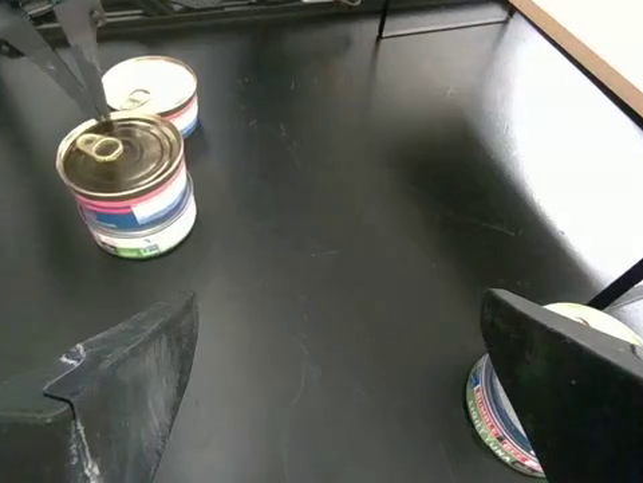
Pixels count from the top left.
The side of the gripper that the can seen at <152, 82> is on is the left.
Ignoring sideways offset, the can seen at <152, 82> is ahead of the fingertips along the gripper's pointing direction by 33 centimetres.
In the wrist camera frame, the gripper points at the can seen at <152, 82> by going up.
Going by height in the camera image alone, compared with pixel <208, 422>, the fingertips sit higher.
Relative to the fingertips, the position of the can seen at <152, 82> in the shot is higher.
